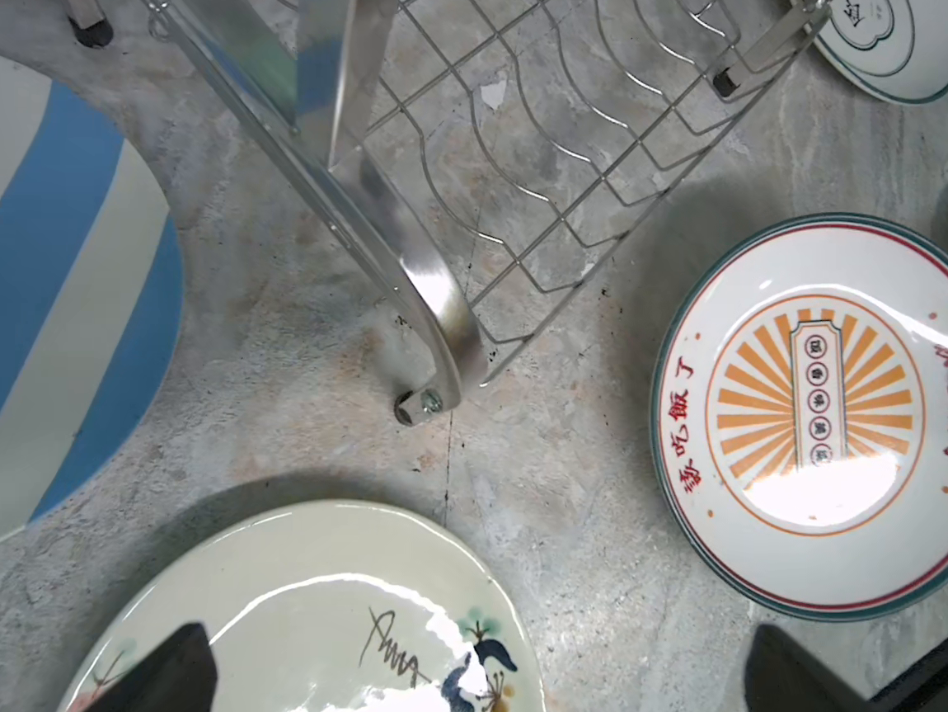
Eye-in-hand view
Ignoring left-right and up-down, how far ahead of the fingers along the gripper's axis is the cream plate seen at [316, 644]?
a: 31.9 centimeters b: 10.0 centimeters c: 17.9 centimeters d: 5.6 centimeters
-> b
The cream plate seen at [316, 644]: left or right of the hand?
a: right b: left
-> b
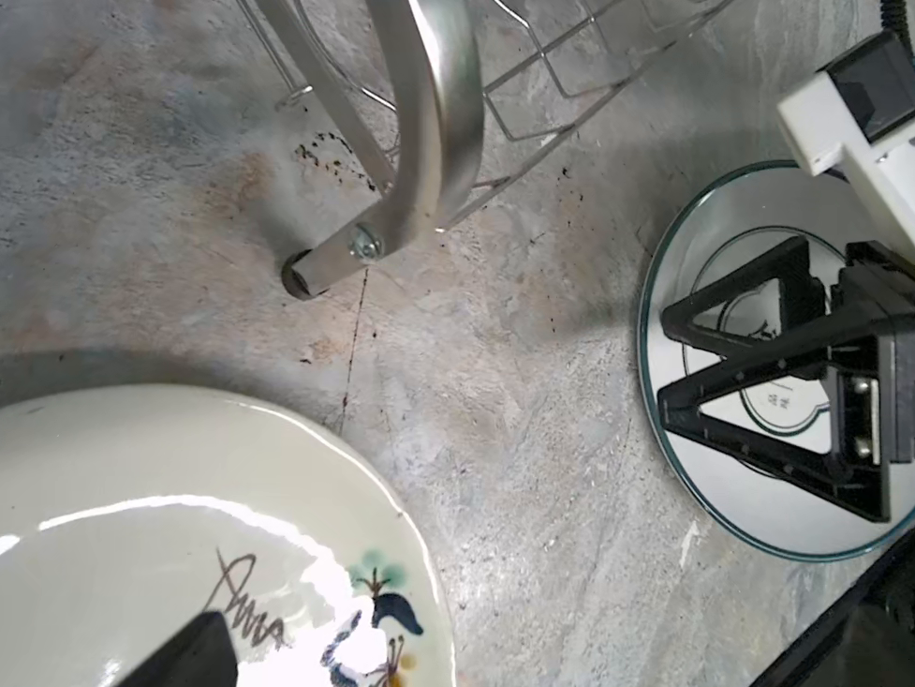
Ignoring left-right and up-down, how far ahead of the fingers along the gripper's axis is the cream plate seen at [41, 574]?
a: 5.7 centimeters b: 8.6 centimeters c: 3.8 centimeters
-> a
The cream plate seen at [41, 574]: left or right of the hand?
a: left b: right
-> a
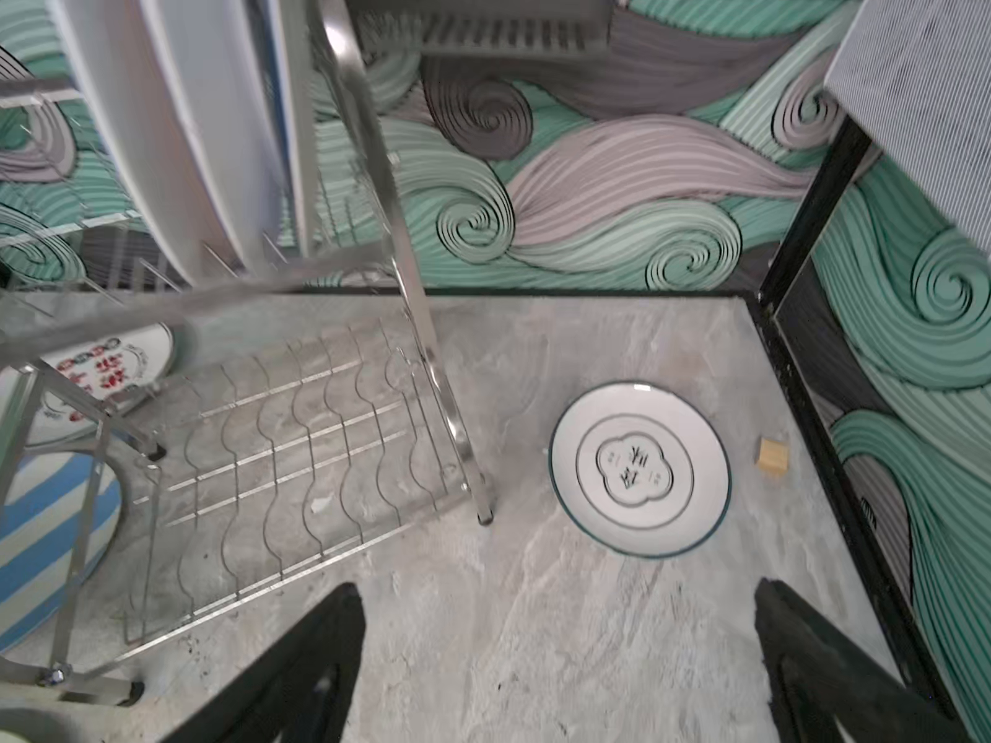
Ignoring left-right and up-down, how far ahead of the fingers along the gripper's axis is the cloud-outline plate seen at [641, 468]?
a: 31.1 centimeters b: 14.6 centimeters
-> a
The cloud-outline plate seen at [641, 468]: left or right of the hand?
a: left b: right
-> b
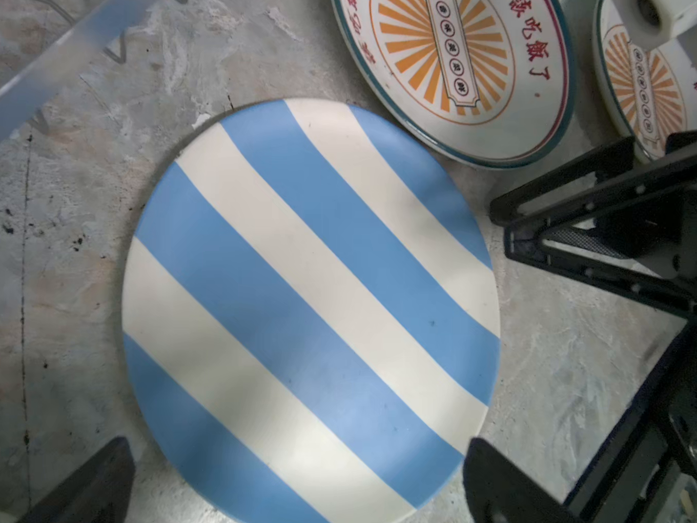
Ignoring left-right and up-down, how far ahead of the fingers along the gripper's axis is the blue-white striped plate seen at [307, 313]?
a: 8.5 centimeters b: 18.7 centimeters
-> a
